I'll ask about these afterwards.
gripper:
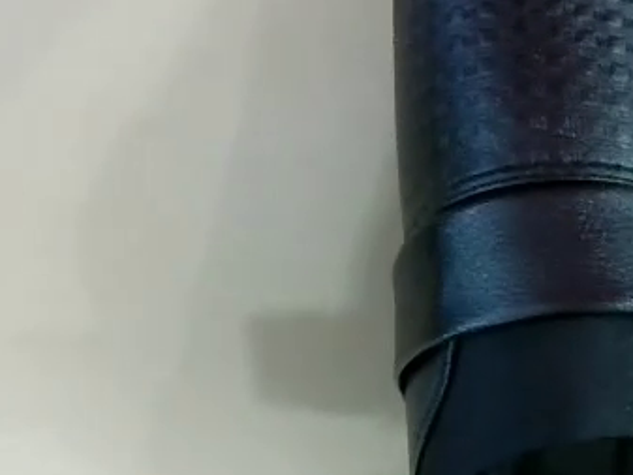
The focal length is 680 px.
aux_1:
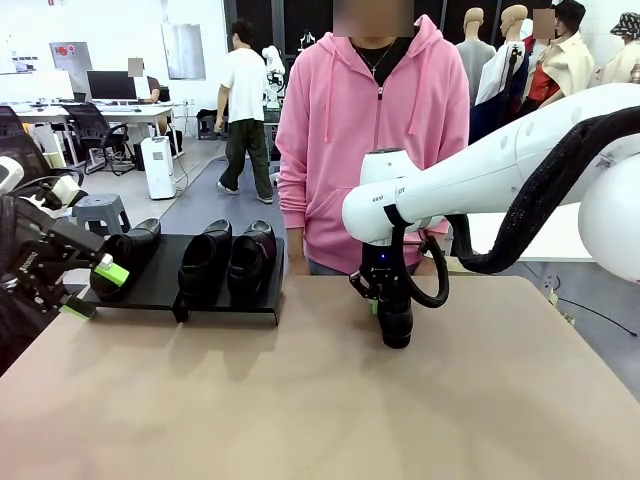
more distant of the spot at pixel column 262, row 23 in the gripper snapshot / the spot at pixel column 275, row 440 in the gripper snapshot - The spot at pixel column 275, row 440 in the gripper snapshot
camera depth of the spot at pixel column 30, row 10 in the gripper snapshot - 0.180 m
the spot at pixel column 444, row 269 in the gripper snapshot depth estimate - 0.107 m
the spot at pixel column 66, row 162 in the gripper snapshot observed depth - 0.191 m
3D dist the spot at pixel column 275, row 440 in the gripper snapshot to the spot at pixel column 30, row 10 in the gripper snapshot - 0.150 m
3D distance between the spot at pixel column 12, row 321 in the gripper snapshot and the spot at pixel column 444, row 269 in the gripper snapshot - 0.157 m
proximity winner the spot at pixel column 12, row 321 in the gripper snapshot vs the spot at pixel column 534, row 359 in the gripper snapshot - The spot at pixel column 534, row 359 in the gripper snapshot
